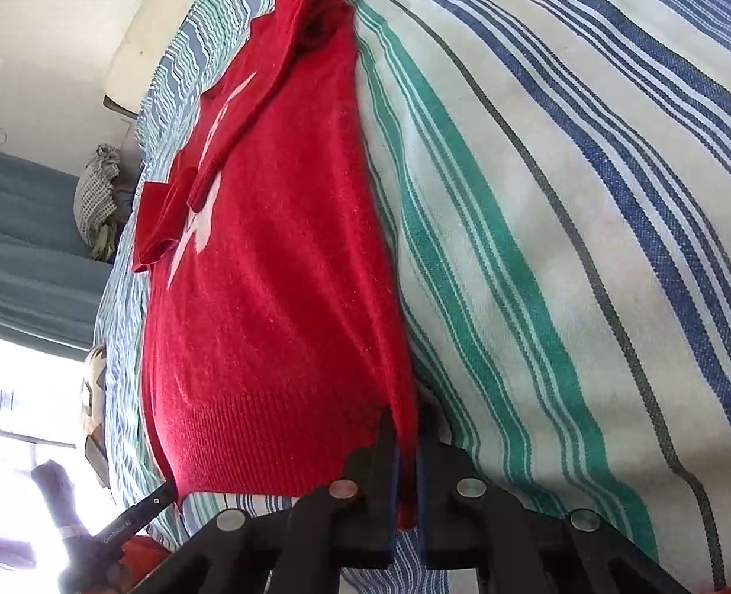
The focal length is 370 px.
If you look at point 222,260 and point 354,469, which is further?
point 222,260

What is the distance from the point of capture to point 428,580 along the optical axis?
8.6 centimetres

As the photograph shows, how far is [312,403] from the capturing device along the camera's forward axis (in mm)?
126

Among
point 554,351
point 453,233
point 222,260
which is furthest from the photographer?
point 222,260

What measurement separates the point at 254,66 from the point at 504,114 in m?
0.306

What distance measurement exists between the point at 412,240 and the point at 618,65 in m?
0.082

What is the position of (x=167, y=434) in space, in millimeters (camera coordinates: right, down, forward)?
(-146, 95, 223)

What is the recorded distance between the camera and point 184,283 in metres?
0.245

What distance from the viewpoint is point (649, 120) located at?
61 millimetres

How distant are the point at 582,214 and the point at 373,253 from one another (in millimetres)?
66

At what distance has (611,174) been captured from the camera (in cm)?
6.6

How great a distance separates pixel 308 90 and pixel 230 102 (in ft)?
0.595

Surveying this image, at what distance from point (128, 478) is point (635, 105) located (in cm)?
63.9

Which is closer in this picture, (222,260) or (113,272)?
(222,260)

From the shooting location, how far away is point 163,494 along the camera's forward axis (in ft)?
0.831

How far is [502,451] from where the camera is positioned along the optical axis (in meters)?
0.080

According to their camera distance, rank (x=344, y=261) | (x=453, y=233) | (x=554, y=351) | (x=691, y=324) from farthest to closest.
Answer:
(x=344, y=261)
(x=453, y=233)
(x=554, y=351)
(x=691, y=324)

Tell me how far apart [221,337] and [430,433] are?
126 millimetres

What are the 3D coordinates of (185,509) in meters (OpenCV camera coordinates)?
(-0.145, 0.157, 0.222)

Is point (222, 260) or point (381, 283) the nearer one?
point (381, 283)

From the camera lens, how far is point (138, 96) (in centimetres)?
147.3

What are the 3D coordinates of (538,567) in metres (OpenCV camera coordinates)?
(0.028, 0.045, 0.044)

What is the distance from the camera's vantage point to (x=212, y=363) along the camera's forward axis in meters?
0.183
